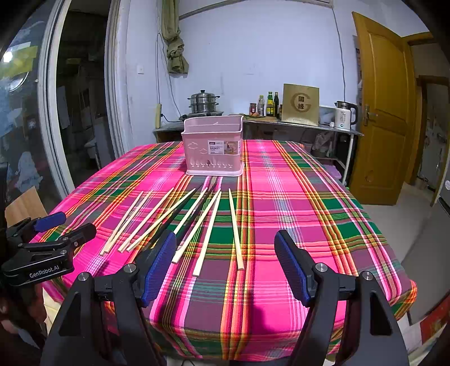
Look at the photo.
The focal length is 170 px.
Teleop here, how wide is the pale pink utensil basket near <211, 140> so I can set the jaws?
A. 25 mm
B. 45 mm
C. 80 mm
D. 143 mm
D
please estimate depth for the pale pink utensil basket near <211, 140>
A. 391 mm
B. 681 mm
A
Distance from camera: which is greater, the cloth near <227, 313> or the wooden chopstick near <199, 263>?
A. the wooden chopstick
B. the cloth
A
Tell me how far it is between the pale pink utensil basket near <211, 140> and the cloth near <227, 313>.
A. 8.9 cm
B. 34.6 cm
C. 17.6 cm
B
